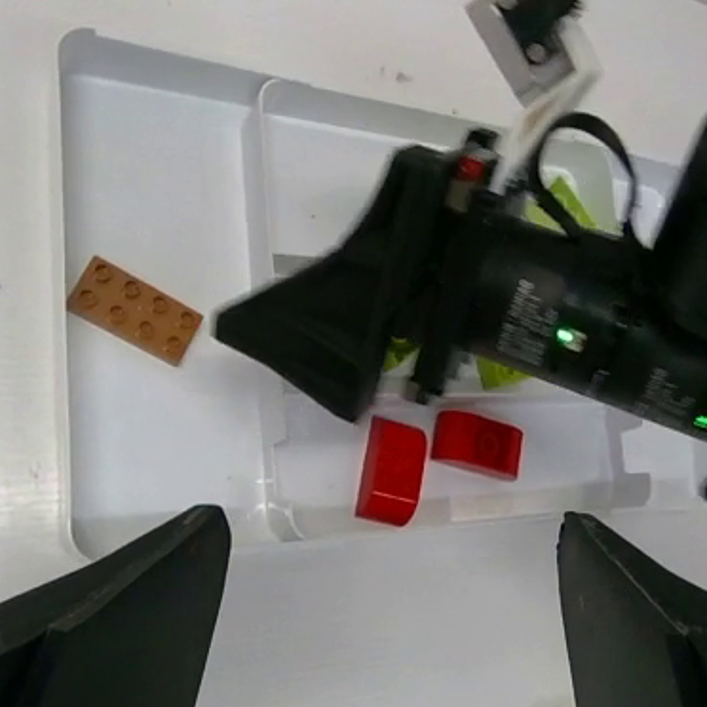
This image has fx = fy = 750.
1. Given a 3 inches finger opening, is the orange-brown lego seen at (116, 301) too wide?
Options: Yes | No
No
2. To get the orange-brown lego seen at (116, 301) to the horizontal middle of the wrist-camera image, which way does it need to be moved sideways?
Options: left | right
right
